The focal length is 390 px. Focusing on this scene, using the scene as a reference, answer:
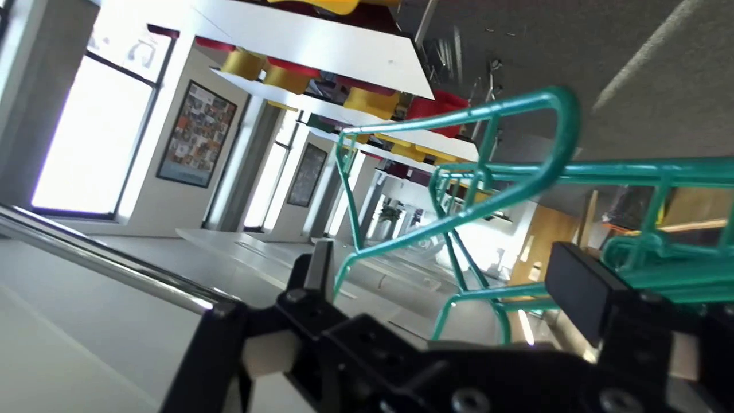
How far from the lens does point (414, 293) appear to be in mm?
6780

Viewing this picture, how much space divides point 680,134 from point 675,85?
3.068 ft

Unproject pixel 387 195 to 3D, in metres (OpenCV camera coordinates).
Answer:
(0.584, -0.236, 8.725)

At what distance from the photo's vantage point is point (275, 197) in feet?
24.478

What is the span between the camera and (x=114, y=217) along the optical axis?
4.709 meters

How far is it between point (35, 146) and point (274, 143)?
3.797 m

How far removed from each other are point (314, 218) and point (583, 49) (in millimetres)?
6619

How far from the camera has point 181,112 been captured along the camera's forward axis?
4.799 meters

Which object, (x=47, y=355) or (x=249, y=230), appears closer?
(x=47, y=355)

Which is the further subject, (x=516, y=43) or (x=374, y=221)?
(x=374, y=221)

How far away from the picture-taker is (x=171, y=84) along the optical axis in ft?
15.194

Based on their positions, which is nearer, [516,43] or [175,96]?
[516,43]

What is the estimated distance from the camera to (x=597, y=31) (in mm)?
2419

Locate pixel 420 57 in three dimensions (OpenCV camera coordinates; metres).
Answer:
(0.289, -0.728, 1.925)

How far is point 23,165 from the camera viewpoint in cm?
338.8

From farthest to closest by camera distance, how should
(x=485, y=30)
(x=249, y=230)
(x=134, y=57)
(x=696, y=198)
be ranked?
(x=249, y=230) → (x=134, y=57) → (x=696, y=198) → (x=485, y=30)

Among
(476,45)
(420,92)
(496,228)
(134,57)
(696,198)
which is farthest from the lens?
(496,228)

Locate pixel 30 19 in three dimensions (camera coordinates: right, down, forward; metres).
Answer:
(-2.665, -1.499, 3.164)

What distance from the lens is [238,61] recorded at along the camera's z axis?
12.961 feet

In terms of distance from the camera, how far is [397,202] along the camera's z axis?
28.238ft

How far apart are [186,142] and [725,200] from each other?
18.471ft

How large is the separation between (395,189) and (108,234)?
558.7cm

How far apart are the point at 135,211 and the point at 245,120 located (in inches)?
80.61
